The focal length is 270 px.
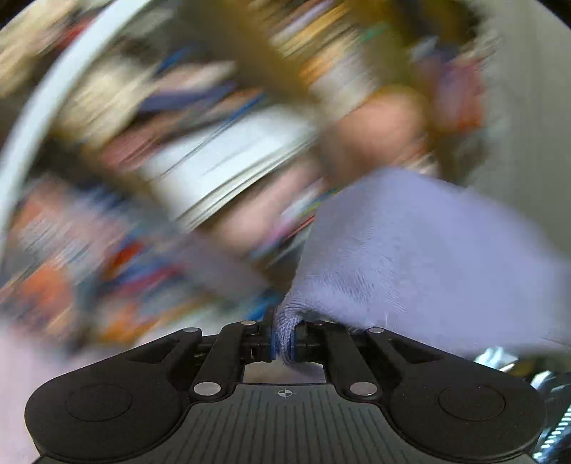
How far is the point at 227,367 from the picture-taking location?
6.9cm

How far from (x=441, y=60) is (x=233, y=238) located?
29.37 inches

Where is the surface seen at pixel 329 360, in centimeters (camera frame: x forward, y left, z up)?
(7.6, -1.3, -3.5)

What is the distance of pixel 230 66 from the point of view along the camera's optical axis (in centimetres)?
34.2

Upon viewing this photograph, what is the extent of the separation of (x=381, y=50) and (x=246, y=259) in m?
0.547

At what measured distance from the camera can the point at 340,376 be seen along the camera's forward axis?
0.065 metres

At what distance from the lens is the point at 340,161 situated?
0.490 m

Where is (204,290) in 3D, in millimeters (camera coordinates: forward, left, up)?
(521, 166, -90)

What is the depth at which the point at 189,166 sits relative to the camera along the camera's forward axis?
0.364 meters

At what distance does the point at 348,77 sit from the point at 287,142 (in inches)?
8.22

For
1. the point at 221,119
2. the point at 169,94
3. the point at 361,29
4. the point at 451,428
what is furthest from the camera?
the point at 361,29

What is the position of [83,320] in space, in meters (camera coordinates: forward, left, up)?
(0.309, 0.310, -0.113)

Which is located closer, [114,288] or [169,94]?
[169,94]

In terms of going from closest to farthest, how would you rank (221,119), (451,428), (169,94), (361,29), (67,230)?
(451,428) → (67,230) → (169,94) → (221,119) → (361,29)

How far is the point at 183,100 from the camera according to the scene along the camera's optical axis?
1.089 ft

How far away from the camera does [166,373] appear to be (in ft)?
0.203

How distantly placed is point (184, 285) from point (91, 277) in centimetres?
21.6

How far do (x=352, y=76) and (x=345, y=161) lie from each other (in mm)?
184

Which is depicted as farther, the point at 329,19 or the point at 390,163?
the point at 390,163

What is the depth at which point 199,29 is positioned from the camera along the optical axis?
28.8 cm

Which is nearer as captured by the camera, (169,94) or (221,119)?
(169,94)

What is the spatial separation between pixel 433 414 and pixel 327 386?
28mm

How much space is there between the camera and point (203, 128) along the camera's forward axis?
1.210 ft
